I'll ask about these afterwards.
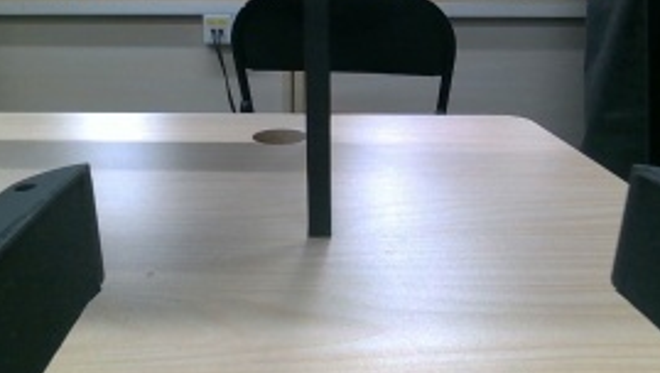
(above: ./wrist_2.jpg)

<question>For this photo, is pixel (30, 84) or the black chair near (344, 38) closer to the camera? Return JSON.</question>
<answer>{"value": "black chair near (344, 38)"}</answer>
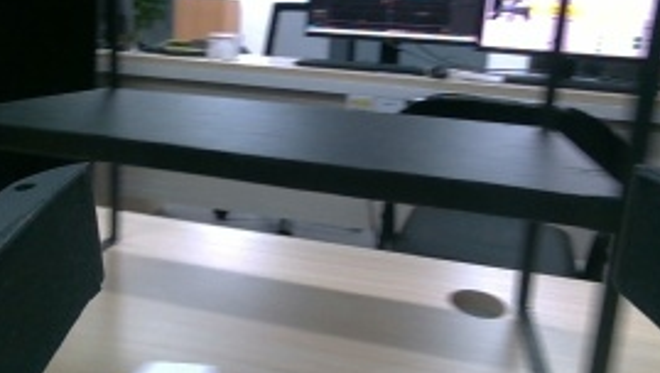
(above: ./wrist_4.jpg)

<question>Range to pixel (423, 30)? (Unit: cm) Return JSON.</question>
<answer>{"value_cm": 177.9}</answer>
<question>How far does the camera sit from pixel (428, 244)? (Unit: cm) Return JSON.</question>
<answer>{"value_cm": 116.9}</answer>
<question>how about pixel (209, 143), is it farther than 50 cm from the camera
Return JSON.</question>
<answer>{"value": false}</answer>
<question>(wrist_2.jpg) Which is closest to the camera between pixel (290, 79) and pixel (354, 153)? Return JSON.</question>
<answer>{"value": "pixel (354, 153)"}</answer>
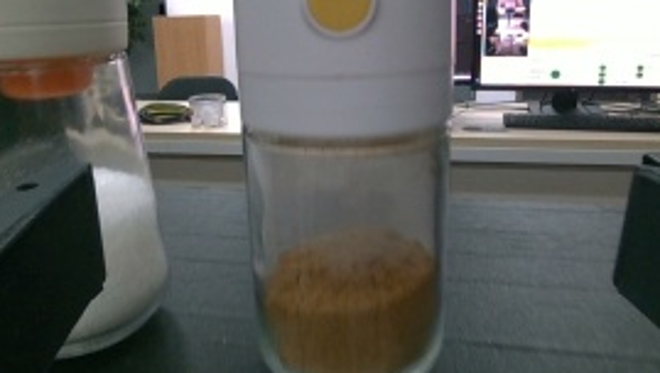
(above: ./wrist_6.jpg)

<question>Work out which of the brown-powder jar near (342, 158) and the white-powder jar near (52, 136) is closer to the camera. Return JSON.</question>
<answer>{"value": "brown-powder jar"}</answer>
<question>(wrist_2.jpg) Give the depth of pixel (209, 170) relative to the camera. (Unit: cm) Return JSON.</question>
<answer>{"value_cm": 38.1}</answer>
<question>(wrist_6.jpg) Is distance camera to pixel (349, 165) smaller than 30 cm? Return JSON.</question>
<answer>{"value": true}</answer>
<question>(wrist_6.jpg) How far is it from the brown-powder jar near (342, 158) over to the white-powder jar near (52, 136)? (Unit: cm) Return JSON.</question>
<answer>{"value_cm": 9.6}</answer>
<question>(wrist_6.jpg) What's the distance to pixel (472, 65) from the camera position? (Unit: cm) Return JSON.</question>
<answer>{"value_cm": 164.3}</answer>
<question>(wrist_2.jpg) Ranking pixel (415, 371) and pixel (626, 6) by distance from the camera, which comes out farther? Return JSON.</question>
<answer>{"value": "pixel (626, 6)"}</answer>
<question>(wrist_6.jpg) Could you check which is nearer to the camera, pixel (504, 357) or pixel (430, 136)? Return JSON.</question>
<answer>{"value": "pixel (430, 136)"}</answer>
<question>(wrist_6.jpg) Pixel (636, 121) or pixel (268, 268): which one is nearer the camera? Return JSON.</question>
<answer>{"value": "pixel (268, 268)"}</answer>
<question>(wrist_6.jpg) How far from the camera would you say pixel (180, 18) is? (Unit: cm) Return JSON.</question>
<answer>{"value_cm": 411.2}</answer>
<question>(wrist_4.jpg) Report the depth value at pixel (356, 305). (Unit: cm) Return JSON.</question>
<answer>{"value_cm": 43.7}</answer>
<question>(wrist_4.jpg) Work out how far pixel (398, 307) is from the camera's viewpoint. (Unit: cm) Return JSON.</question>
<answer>{"value_cm": 43.7}</answer>
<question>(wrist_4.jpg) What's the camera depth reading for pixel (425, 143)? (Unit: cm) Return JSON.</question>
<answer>{"value_cm": 30.7}</answer>
